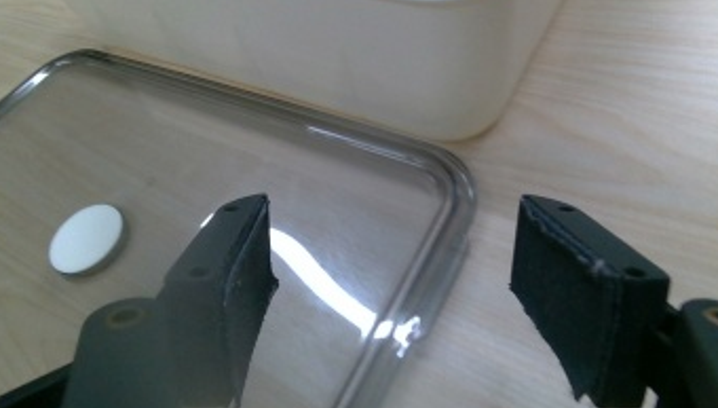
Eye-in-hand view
<question>Check whether the distance from the camera to the spot at pixel (393, 24) is below 0.1 metres. Yes or no?</question>
<answer>No.</answer>
<question>Depth-wise, which is further back, the spot at pixel (281, 66) or the spot at pixel (305, 387)?</question>
<answer>spot at pixel (281, 66)</answer>
<question>depth check: the knob located at (87, 237) beyond the spot at pixel (368, 267)? Yes or no?</question>
<answer>Yes.</answer>
<question>Find out if the spot at pixel (433, 330) is farther than 0.3 metres from the camera
Yes or no?</question>
<answer>No.</answer>
<question>What distance separates the knob located at (87, 237) from the spot at pixel (600, 337), in m? Round it. Number only.</question>
<answer>0.21</answer>
<question>Depth estimate for the spot at pixel (159, 324), please. Answer in m. Round it. Number only.</question>
<answer>0.06</answer>
<question>What depth would a depth sensor at the camera report for the spot at pixel (600, 337), in m? Round it. Number only.</question>
<answer>0.07</answer>
